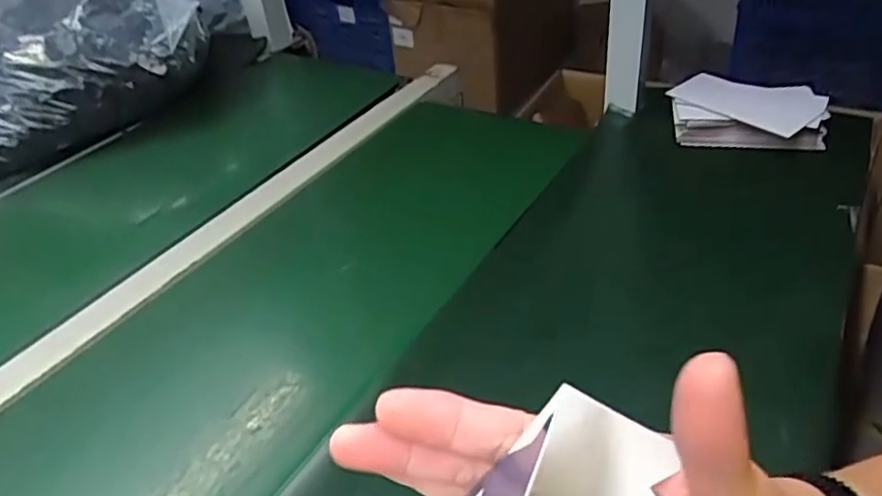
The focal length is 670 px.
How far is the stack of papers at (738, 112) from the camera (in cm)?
78.6
